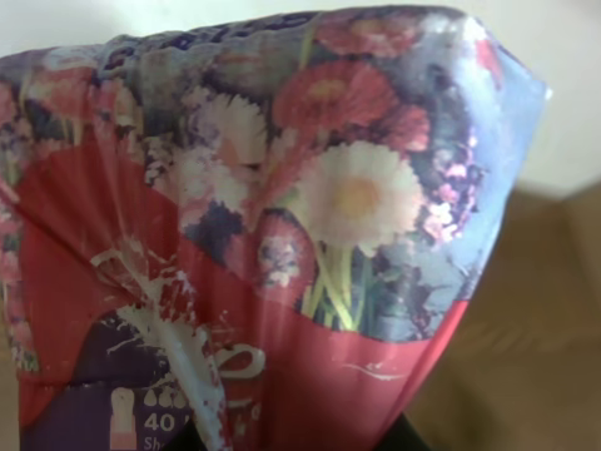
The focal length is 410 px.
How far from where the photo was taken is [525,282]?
832mm

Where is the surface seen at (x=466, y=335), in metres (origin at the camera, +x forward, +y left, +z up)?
(0.692, -0.281, -0.186)

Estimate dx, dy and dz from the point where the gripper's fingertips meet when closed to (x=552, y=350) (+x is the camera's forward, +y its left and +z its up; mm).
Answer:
(693, -491, -208)

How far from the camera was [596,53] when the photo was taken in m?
0.56

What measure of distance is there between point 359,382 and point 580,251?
43.76 inches

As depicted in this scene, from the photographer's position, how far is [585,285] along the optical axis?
3.086 ft

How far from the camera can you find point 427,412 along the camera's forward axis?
23.35 inches

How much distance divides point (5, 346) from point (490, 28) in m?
0.65

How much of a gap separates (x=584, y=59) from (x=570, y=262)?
21.27 inches

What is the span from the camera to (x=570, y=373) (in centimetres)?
78.8

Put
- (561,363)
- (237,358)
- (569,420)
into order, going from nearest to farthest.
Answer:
(237,358)
(569,420)
(561,363)

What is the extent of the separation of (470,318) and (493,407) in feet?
0.47

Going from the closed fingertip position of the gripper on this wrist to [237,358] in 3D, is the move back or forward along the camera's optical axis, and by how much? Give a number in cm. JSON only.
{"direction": "back", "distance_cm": 2.4}

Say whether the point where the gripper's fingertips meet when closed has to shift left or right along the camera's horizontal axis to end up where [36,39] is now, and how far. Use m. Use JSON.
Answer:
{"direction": "left", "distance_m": 0.291}

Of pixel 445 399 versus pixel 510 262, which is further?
pixel 510 262

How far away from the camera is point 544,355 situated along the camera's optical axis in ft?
2.53

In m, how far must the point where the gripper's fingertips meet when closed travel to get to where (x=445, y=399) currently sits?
0.61

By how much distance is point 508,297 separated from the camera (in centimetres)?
78.7

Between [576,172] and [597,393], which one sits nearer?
[597,393]

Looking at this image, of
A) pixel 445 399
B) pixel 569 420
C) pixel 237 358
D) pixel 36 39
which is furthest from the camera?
pixel 569 420

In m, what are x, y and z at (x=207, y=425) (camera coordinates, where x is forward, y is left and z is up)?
(0.060, 0.014, -0.030)

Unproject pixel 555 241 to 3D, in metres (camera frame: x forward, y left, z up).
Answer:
(0.953, -0.595, -0.036)

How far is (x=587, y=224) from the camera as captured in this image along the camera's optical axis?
95.5 cm

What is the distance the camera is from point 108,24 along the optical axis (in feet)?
1.43

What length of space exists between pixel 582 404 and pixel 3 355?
0.93 metres

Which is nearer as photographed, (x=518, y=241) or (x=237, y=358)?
(x=237, y=358)

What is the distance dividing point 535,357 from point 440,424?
286 mm
